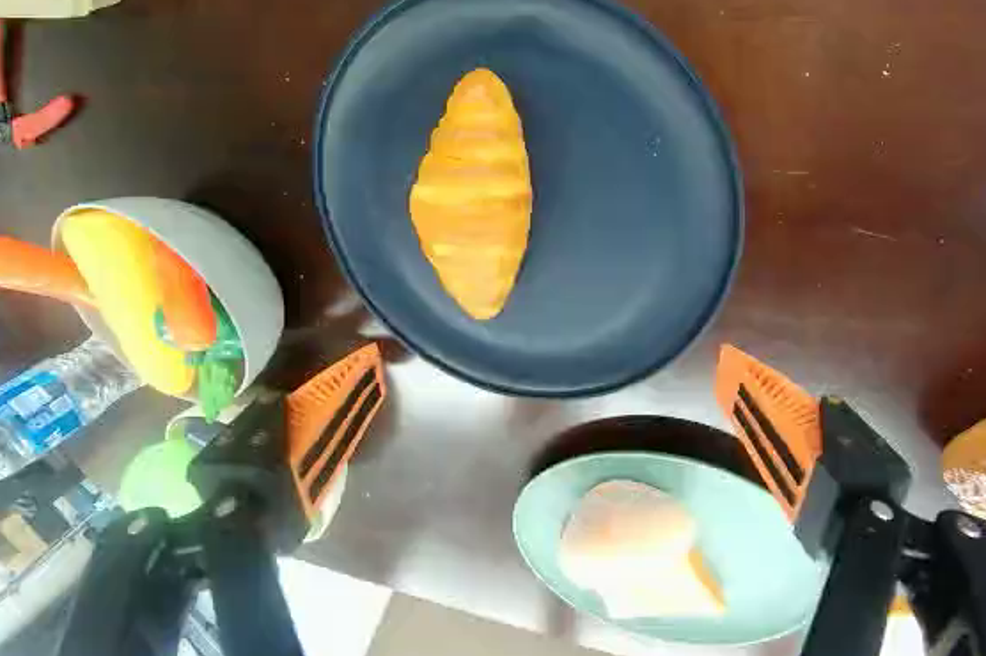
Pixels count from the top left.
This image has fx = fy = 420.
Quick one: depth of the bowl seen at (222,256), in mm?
276
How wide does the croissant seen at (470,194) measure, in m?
0.063
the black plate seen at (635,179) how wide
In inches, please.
9.6
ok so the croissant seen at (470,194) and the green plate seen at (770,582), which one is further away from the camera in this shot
green plate
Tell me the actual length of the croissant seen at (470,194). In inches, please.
5.3
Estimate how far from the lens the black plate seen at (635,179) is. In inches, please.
8.8
